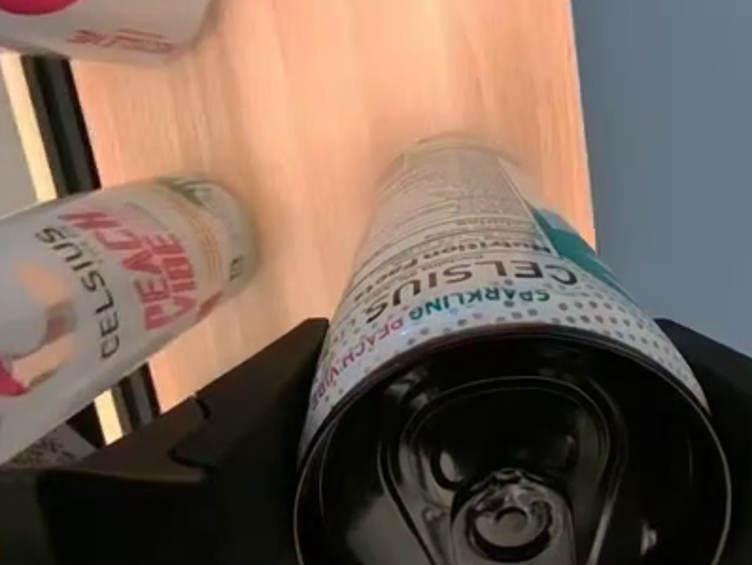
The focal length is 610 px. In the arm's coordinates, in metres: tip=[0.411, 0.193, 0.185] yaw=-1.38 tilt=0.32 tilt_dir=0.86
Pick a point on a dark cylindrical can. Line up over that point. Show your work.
Dark cylindrical can: at (511, 446)
Going straight down, the gripper lands at: (491, 348)
Error right in the picture ≈ 0.006 m
Error up in the picture ≈ -0.002 m
Picture right, in the arm's axes = (cos(yaw), sin(yaw)) = (cos(-1.38), sin(-1.38)) = (0.190, -0.982)
Picture up, in the arm's axes = (-sin(yaw), cos(yaw)) = (0.982, 0.190)
Move = error right * picture right + error up * picture up = 0.006 * (0.190, -0.982) + (-0.002) * (0.982, 0.190) = (-0.001, -0.006) m
Goal = tip + move = (0.411, 0.193) + (-0.001, -0.006) = (0.410, 0.187) m
Length of the move = sqrt((-0.001)^2 + (-0.006)^2) = 0.006 m
Lined up before the move (within 0.02 m)? 0.006 < 0.02, so yes
